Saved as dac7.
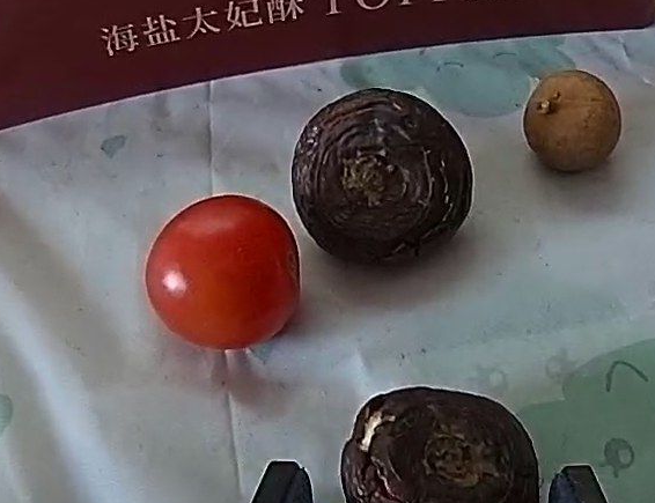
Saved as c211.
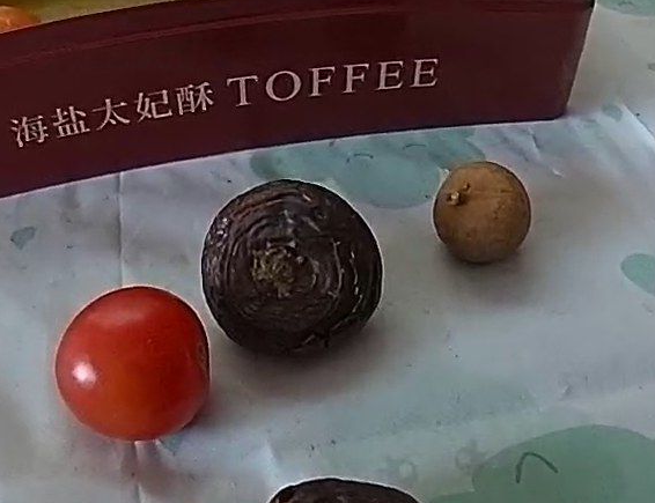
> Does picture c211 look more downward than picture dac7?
no
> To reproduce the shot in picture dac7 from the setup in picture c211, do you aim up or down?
down
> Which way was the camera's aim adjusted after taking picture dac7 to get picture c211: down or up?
up
